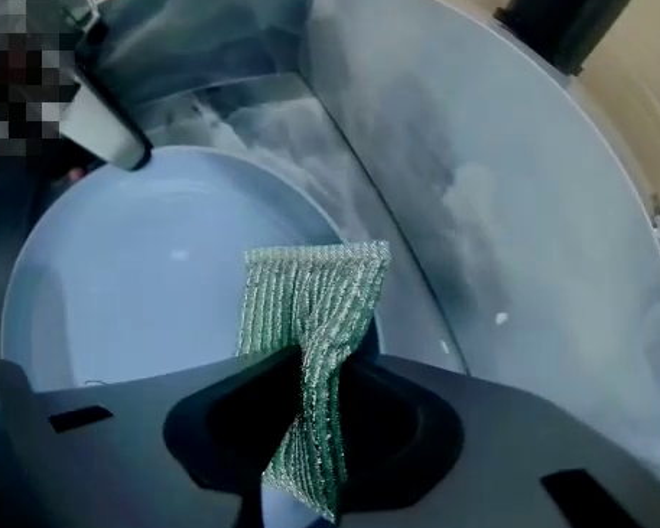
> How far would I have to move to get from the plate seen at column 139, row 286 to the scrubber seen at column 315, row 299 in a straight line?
around 12.7 cm
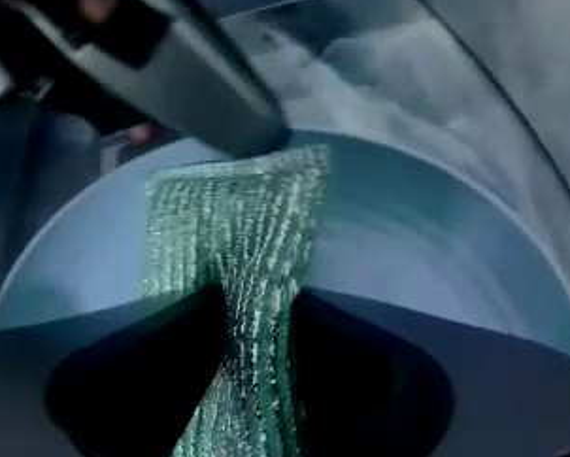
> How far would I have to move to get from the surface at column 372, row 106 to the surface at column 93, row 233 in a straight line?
around 16.3 cm
